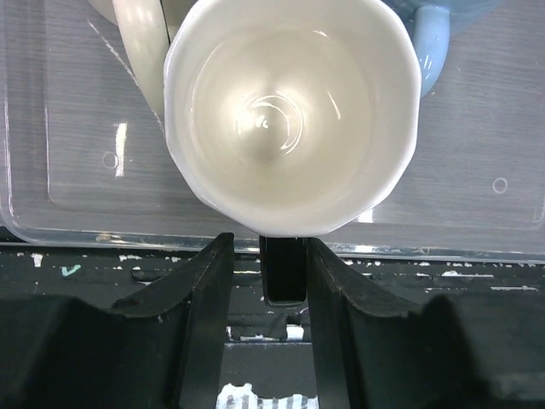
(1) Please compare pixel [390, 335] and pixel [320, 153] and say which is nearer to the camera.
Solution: The closer one is pixel [390, 335].
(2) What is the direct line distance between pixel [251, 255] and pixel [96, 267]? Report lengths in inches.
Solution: Close to 4.0 inches.
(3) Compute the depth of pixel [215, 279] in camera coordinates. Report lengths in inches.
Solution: The depth is 4.1 inches.
